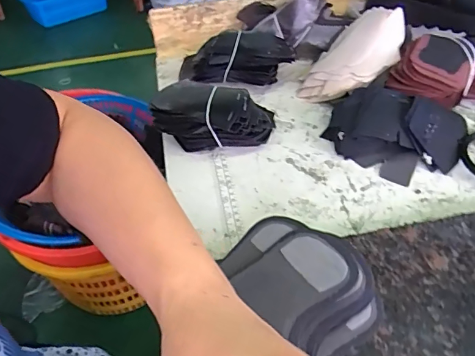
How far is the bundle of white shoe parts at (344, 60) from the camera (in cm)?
63.2
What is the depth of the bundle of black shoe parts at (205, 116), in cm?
57.7
